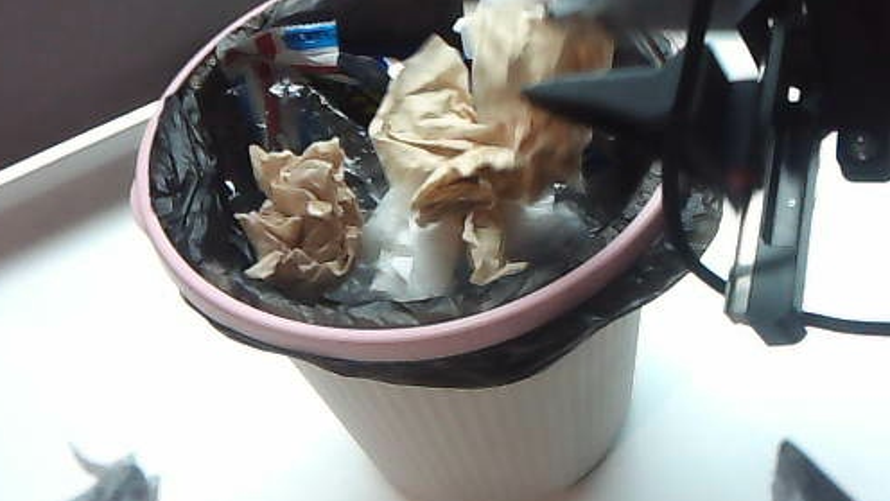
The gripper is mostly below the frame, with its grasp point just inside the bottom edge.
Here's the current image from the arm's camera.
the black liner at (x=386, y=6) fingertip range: 15 inches.
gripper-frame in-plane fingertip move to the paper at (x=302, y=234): 3 inches left and 4 inches down.
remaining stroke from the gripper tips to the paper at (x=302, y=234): 8 inches.
